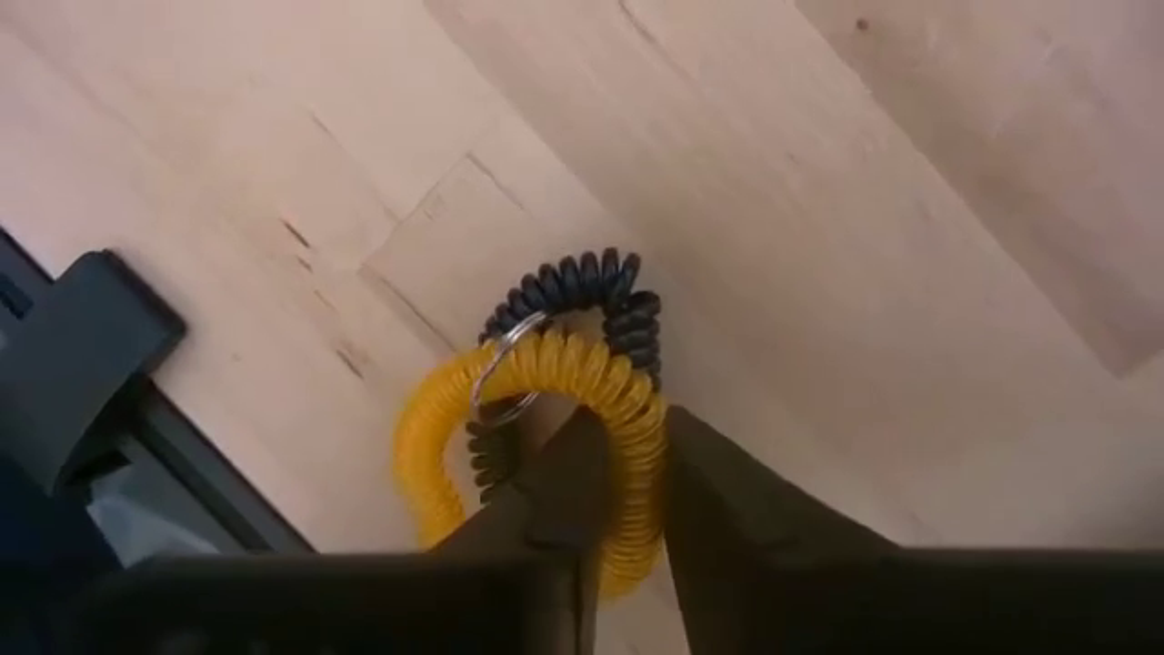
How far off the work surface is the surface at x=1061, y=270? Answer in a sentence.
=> Its height is 0.0 cm.
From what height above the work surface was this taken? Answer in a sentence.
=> The camera is at 11.2 cm.
